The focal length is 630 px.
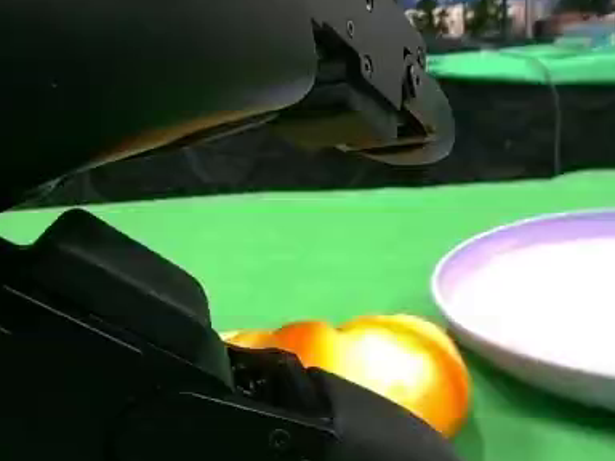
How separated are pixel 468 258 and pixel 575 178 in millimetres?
297

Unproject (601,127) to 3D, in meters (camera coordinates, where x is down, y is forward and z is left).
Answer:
(-0.156, 0.943, -0.442)

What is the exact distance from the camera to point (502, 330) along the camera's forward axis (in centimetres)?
28.5

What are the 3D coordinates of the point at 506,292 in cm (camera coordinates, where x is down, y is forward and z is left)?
(3.2, 32.3, -10.3)

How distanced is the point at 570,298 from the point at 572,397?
10.1 cm

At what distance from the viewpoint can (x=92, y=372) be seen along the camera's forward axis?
84 mm

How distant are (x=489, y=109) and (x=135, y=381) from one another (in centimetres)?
94.7

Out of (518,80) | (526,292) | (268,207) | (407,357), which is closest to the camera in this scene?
(407,357)

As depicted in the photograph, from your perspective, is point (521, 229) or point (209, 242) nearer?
point (521, 229)

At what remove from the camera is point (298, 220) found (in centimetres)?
56.4

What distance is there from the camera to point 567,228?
0.36m

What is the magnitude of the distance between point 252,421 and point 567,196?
494mm

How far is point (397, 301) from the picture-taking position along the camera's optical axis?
0.35 metres

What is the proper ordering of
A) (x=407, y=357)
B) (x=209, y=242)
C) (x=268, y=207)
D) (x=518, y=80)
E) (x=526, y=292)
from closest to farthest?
(x=407, y=357)
(x=526, y=292)
(x=209, y=242)
(x=268, y=207)
(x=518, y=80)

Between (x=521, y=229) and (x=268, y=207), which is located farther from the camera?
(x=268, y=207)

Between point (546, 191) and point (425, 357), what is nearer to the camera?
point (425, 357)

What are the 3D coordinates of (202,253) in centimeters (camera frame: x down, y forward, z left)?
(1.9, 49.9, 8.2)

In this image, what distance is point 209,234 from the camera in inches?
22.09

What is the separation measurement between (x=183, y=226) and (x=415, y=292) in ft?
0.99

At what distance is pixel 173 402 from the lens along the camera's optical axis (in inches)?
3.43

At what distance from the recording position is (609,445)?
20.4 centimetres

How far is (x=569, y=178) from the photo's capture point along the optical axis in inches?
23.00

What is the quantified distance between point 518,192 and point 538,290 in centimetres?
25.6
